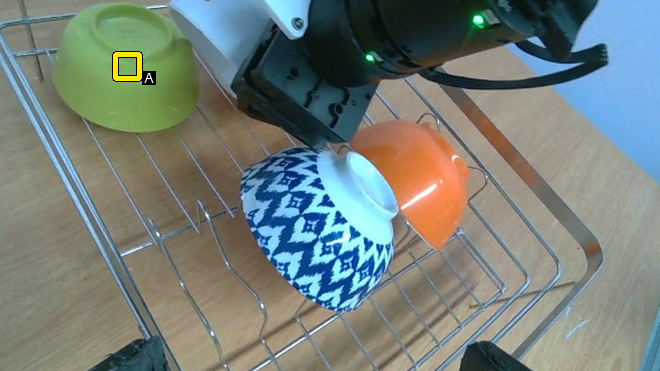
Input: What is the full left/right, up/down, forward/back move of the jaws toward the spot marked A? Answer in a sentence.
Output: Along the gripper's own axes, the spot marked A is offset from the fingertips by 136mm left, 28mm up and 253mm forward.
